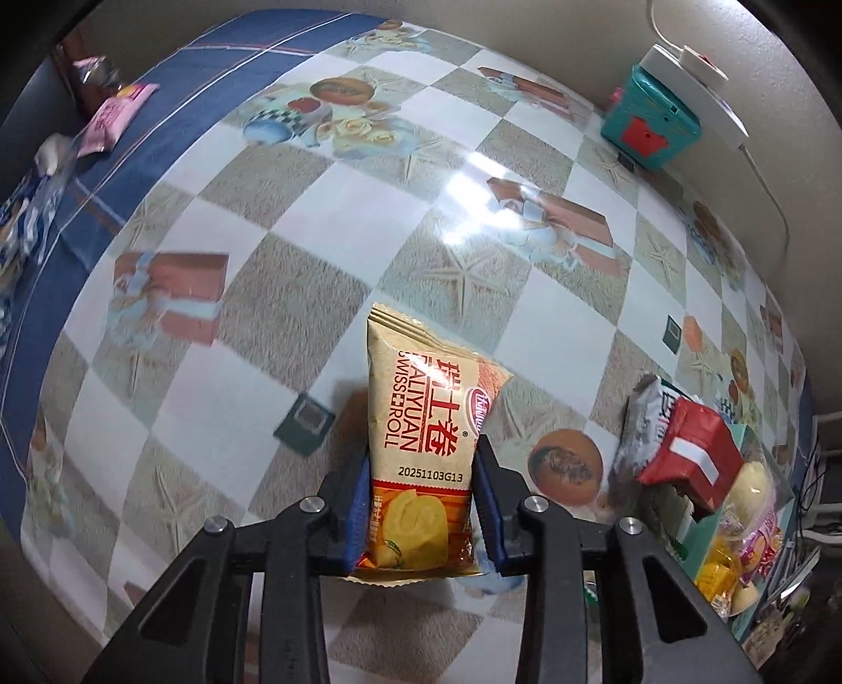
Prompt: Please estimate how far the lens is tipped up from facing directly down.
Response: 17°

